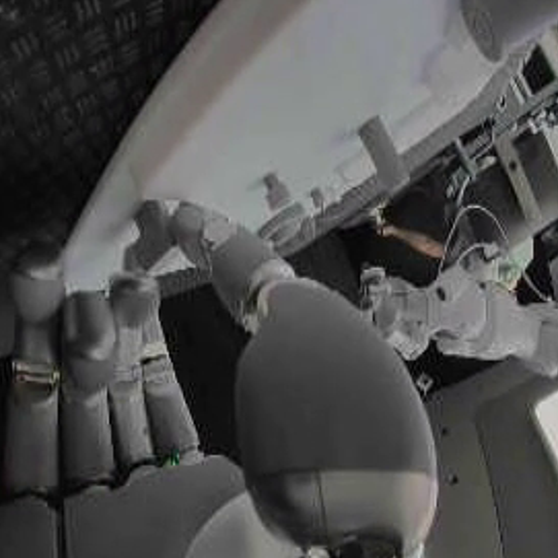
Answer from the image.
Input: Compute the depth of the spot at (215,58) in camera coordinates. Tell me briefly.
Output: Along the camera's viewing axis, the spot at (215,58) is 7.0 cm out.
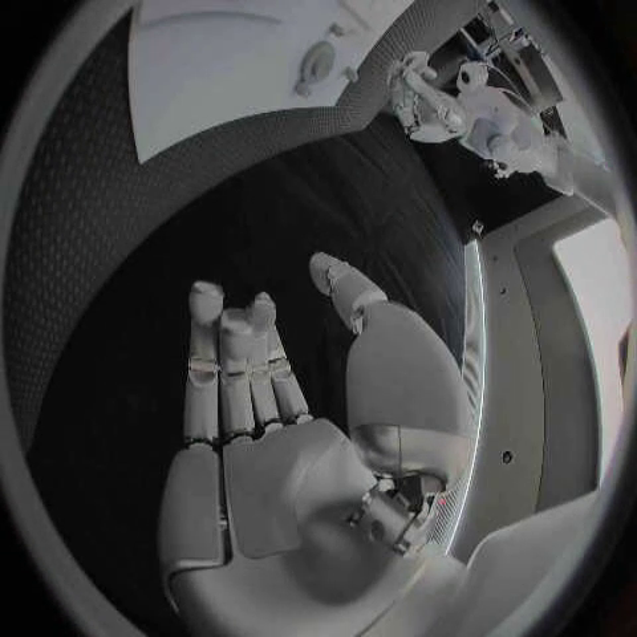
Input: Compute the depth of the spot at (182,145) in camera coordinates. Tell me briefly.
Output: Along the camera's viewing axis, the spot at (182,145) is 13.1 cm out.
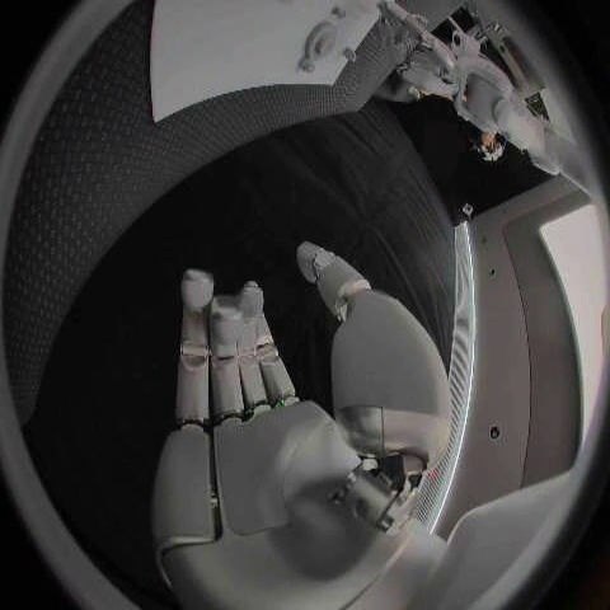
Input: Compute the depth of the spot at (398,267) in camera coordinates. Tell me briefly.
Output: Along the camera's viewing axis, the spot at (398,267) is 92.8 cm out.
